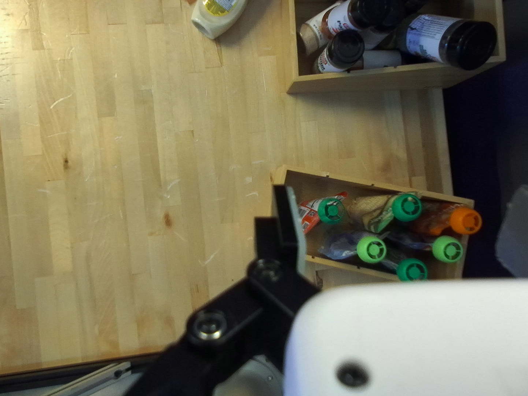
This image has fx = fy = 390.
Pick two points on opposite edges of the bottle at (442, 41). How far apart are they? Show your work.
True size: about 12.9 cm
Opposite edges: (396, 35), (494, 48)
Size in the image = sqrt((494 - 396)^2 + (48 - 35)^2) = 99 px
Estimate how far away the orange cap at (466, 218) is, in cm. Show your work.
True size: about 3.2 cm
Opposite edges: (461, 234), (470, 208)
Size in the image = sqrt((470 - 461)^2 + (234 - 208)^2) = 28 px
Distance = focal length * true size / size in the image = 390 * 3.2 / 28 = 44.6 cm
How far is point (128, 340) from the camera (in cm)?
58.1
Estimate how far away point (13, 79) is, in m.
0.574
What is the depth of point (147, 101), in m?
0.590
